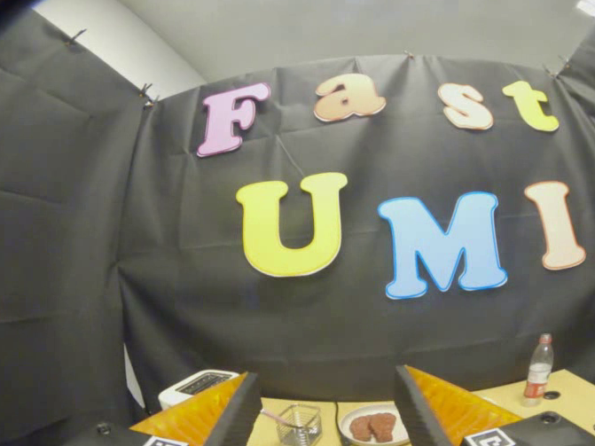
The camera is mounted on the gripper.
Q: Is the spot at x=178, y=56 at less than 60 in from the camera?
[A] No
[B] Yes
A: [A] No
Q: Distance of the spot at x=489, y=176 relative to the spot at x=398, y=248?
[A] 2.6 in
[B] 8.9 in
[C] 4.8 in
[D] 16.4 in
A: [D] 16.4 in
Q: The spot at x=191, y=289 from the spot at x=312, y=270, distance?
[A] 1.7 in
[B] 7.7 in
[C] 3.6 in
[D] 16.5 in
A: [D] 16.5 in
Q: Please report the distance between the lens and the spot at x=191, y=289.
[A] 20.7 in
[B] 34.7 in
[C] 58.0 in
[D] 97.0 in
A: [B] 34.7 in
